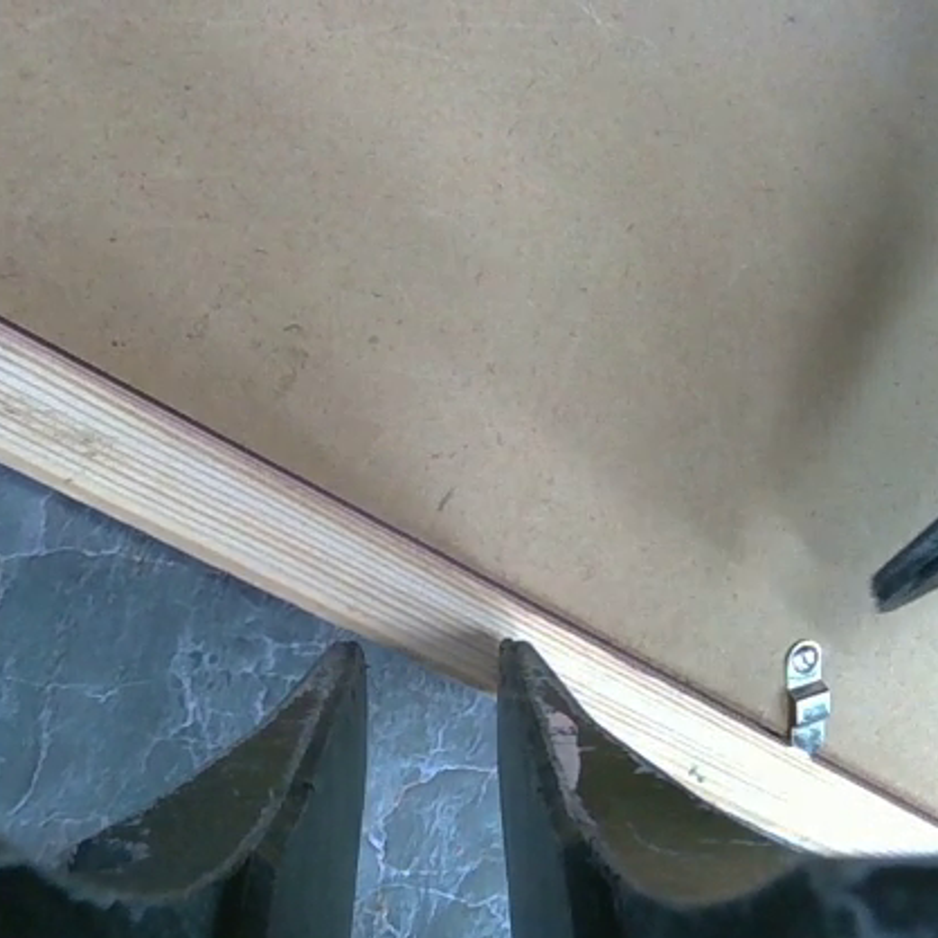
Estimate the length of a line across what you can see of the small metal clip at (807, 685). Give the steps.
Actual span ≈ 2.2 cm
Edge pixels: (804, 642), (813, 754)
Span in pixels = √((813 - 804)² + (754 - 642)²) = 112 px
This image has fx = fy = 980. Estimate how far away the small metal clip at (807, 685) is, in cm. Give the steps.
Depth = focal length · actual span / span in pixels = 980 · 2.2 / 112 = 19.2 cm
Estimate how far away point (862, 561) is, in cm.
18.1
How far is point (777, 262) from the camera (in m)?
0.16
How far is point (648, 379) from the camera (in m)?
0.16
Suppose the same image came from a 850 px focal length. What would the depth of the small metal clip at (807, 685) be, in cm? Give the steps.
Depth = focal length · actual span / span in pixels = 850 · 2.2 / 112 = 16.7 cm
